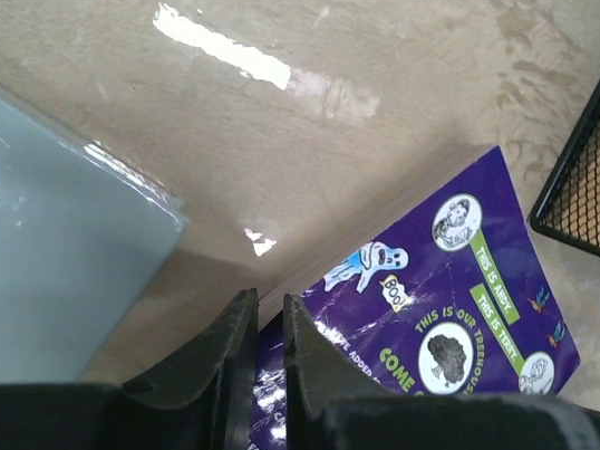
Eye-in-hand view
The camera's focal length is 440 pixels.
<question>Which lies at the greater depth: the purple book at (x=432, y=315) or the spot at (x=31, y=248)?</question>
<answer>The purple book, I'd say.</answer>
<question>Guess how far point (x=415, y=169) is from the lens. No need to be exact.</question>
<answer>That's 177 mm.</answer>
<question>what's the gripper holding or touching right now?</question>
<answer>The edge of the purple book, by the look of it.</answer>
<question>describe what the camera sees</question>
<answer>A black gripper is at a purple illustrated children's book on a shiny beige surface, with a pale grey-blue object on the left and a black mesh item on the right.</answer>
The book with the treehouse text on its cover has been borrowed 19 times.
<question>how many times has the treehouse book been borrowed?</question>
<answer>19 times</answer>
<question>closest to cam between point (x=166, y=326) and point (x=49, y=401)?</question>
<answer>Point (x=49, y=401), by the look of it.</answer>
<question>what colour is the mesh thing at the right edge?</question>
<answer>The mesh object at the right edge is black.</answer>
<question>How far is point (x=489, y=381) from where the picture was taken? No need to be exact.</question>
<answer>About 188 mm.</answer>
